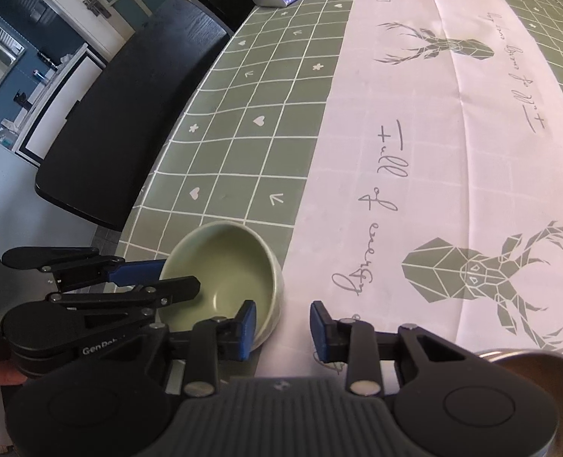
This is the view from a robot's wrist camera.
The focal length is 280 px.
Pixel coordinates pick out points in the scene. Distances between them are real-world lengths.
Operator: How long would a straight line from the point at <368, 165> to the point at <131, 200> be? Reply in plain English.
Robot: The distance of the point at <368, 165> from the point at <131, 200> is about 29.8 centimeters.
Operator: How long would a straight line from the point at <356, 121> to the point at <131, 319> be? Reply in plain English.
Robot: The distance of the point at <356, 121> from the point at <131, 319> is about 25.1 centimeters.
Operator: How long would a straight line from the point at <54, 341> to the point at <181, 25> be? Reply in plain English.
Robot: The distance of the point at <54, 341> from the point at <181, 25> is about 51.5 centimeters.
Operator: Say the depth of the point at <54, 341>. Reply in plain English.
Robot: The estimated depth of the point at <54, 341> from the camera is 9.0 centimeters.
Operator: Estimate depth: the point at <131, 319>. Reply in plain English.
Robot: The point at <131, 319> lies at roughly 12.9 centimeters from the camera.
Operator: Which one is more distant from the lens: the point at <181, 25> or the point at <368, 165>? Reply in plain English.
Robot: Between the point at <181, 25> and the point at <368, 165>, the more distant from the lens is the point at <181, 25>.
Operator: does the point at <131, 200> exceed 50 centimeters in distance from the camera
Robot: No
